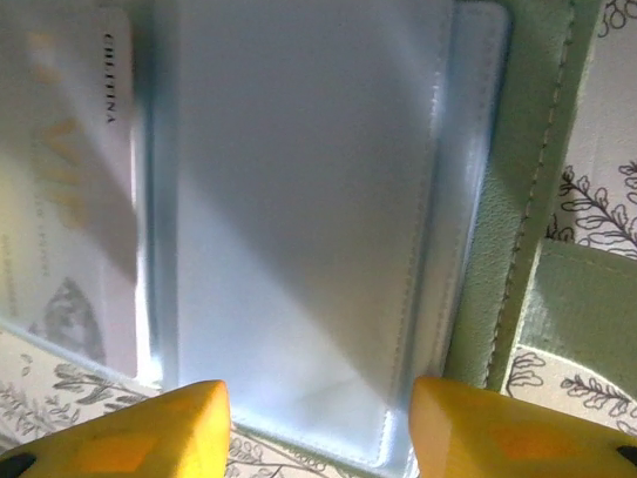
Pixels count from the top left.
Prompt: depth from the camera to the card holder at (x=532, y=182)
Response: about 7.5 centimetres

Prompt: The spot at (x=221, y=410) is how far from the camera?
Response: about 8.7 centimetres

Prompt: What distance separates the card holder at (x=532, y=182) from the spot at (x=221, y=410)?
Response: about 6.9 centimetres

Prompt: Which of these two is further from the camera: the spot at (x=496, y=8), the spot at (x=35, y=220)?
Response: the spot at (x=35, y=220)

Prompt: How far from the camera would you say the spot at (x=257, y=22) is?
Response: about 8.2 centimetres

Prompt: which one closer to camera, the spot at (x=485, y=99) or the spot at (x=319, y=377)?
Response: the spot at (x=485, y=99)

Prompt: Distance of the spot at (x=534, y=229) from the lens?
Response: about 7.6 centimetres

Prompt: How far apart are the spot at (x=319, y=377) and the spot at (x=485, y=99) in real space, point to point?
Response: about 6.3 centimetres

